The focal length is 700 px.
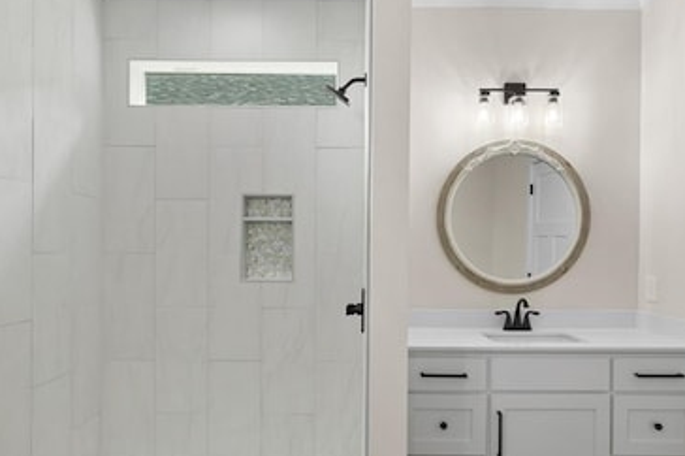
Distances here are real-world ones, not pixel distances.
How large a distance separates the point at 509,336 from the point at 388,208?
1.48 meters

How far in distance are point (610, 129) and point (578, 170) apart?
0.27 m

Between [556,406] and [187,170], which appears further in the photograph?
[187,170]

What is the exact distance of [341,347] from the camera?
11.6ft

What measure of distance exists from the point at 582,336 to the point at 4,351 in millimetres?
2522

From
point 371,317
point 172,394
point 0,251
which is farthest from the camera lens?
point 172,394

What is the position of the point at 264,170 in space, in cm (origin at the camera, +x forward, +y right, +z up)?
(355, -39, 29)

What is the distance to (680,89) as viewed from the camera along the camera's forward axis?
3.22 metres

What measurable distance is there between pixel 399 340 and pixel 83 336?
1.85 m

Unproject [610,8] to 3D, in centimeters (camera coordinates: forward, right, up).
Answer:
(363, 138, 112)

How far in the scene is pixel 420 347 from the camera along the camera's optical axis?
296 centimetres

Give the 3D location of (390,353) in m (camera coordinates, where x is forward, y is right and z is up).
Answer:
(2.12, 0.15, -0.39)

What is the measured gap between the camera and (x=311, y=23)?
3.59 m

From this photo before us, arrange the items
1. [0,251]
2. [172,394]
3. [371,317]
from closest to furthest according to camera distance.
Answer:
1. [371,317]
2. [0,251]
3. [172,394]

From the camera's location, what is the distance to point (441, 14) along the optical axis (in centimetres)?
364

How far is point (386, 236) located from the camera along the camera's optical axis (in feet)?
7.02

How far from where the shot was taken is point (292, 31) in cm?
359

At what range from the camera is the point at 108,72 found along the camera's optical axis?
11.7ft

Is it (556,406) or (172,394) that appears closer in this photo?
(556,406)

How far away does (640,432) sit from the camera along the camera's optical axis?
294 centimetres

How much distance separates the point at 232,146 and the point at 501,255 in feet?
4.84

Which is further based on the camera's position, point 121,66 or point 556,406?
point 121,66

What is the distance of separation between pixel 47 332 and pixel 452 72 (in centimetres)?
229
